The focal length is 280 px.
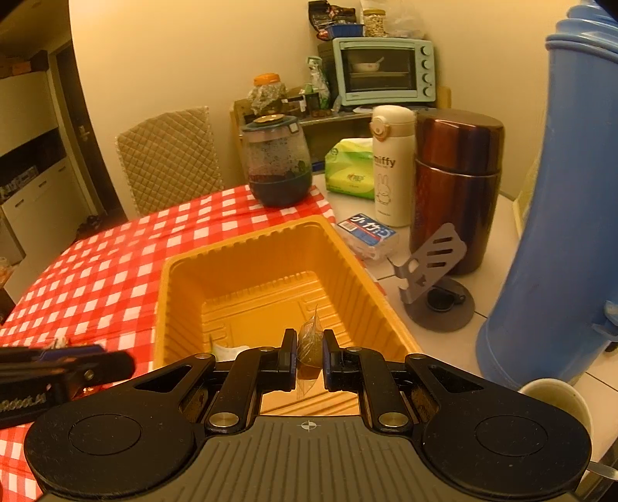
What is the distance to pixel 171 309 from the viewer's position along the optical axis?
28.1 centimetres

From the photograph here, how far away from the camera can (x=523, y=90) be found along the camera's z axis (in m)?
0.589

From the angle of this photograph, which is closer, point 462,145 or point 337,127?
point 462,145

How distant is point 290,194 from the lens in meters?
0.518

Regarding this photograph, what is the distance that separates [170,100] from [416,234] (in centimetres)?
129.3

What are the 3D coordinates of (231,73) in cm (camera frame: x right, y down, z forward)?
(-34.8, -88.6, 107.3)

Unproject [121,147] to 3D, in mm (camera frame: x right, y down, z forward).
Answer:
(-780, -500, 952)

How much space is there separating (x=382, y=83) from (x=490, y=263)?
98.9cm

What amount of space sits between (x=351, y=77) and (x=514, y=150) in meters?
0.675

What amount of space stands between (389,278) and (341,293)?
0.277ft

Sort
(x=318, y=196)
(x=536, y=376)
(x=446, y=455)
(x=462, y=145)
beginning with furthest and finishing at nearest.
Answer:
(x=318, y=196) > (x=462, y=145) > (x=536, y=376) > (x=446, y=455)

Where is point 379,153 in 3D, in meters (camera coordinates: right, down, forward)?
(0.102, -0.162, 0.381)

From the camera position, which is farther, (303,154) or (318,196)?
(318,196)

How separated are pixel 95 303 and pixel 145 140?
2.902 ft

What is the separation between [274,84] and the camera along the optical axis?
1027 mm

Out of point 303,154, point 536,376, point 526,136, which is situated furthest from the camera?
point 526,136

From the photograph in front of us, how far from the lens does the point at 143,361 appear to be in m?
0.298

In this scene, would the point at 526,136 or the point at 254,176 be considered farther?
the point at 526,136

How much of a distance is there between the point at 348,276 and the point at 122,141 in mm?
1174

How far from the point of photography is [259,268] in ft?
1.204

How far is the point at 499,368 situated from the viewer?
21.1cm

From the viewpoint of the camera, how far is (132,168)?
39.83 inches

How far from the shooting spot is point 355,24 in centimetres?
80.0
